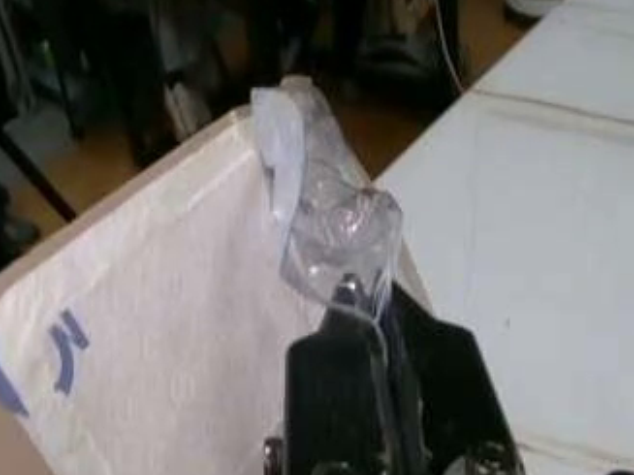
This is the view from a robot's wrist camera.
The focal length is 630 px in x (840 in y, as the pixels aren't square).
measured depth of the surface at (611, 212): 634 millimeters
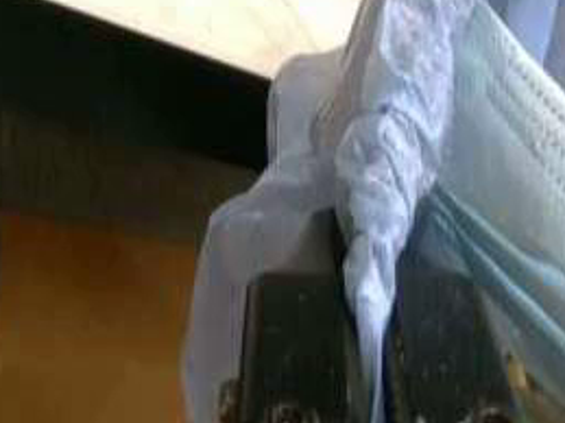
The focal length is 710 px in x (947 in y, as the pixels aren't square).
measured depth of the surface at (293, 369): 97 millimeters
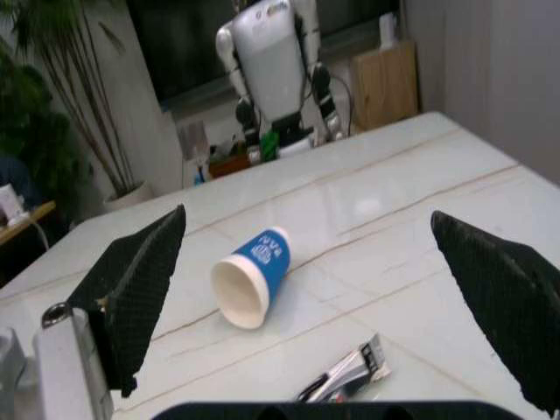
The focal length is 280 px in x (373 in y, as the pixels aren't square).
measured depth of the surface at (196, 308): 483 millimeters
